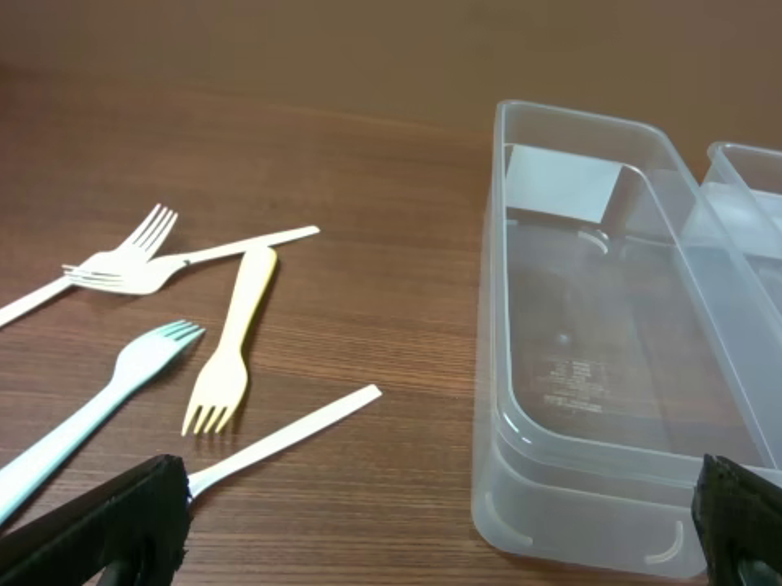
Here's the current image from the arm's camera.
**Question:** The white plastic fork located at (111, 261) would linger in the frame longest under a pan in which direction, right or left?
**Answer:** left

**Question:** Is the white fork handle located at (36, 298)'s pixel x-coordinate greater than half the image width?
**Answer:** no

